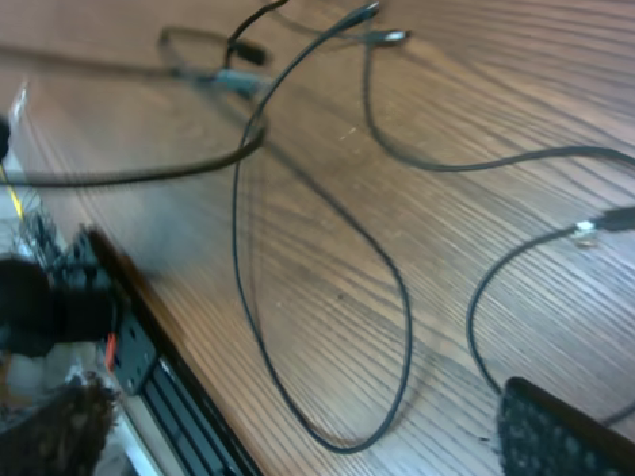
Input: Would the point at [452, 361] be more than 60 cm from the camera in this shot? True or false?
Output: False
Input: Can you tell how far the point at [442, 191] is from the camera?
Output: Approximately 31.4 cm
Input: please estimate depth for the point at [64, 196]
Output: Approximately 66.1 cm
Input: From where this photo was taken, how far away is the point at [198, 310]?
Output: Approximately 44.9 cm
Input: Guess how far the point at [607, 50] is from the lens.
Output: Approximately 26.5 cm
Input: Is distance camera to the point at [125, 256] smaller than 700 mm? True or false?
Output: True
